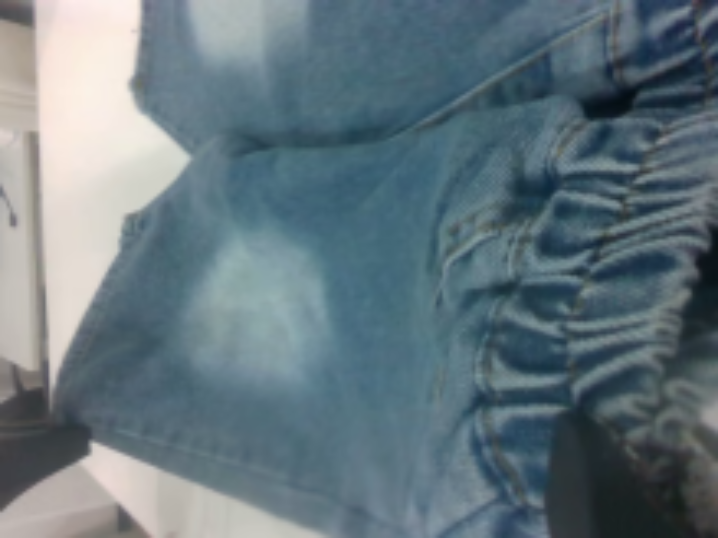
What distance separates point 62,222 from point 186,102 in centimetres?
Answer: 39.0 cm
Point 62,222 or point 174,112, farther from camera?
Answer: Point 62,222
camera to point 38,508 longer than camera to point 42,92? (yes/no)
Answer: Yes
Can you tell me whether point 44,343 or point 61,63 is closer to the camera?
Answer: Point 61,63
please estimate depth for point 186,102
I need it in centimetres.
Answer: 48.0 cm
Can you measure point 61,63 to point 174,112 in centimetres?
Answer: 34.9 cm
